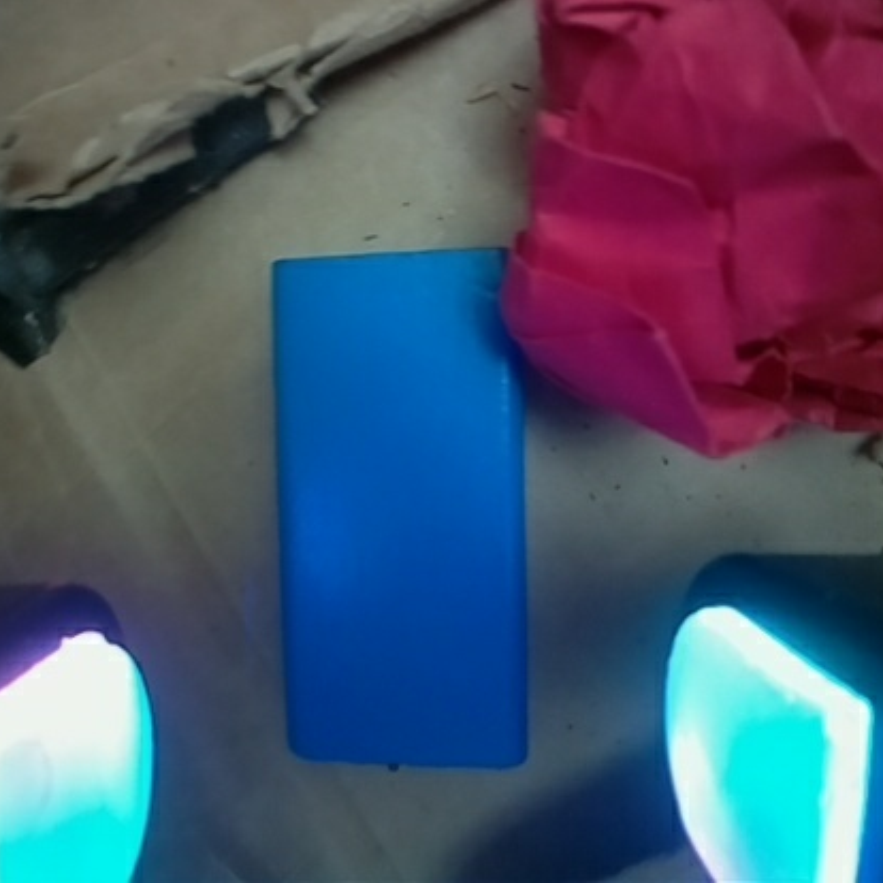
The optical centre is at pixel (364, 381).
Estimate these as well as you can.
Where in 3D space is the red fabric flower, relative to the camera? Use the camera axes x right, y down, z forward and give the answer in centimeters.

(2.8, -0.7, 5.8)

